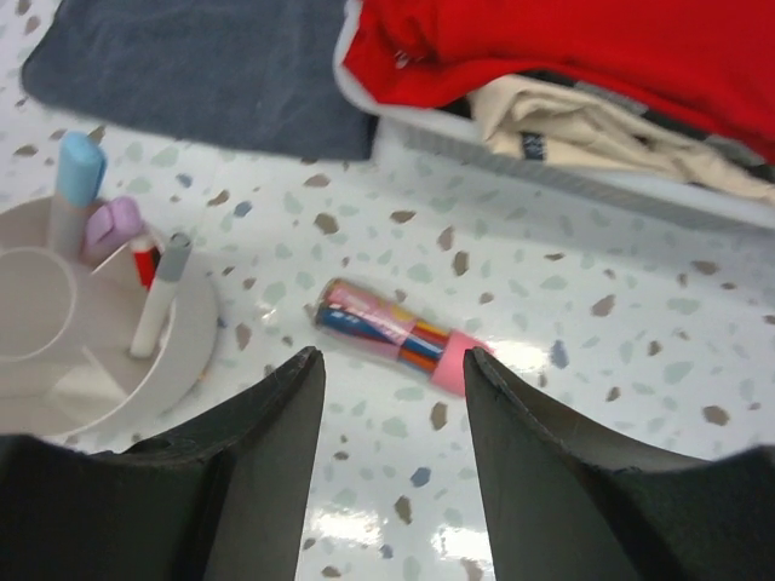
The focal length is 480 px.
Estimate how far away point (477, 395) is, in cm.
12.7
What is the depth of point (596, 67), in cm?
24.7
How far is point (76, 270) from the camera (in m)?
0.265
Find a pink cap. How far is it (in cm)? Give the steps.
Pixel: (448, 375)
Opposite edges: (446, 390), (472, 338)
Size in pixels = sqrt((472 - 446)^2 + (390 - 338)^2) = 58 px
True size: about 4.0 cm
Distance = focal length * true size / size in pixels = 480 * 4.0 / 58 = 33.1 cm
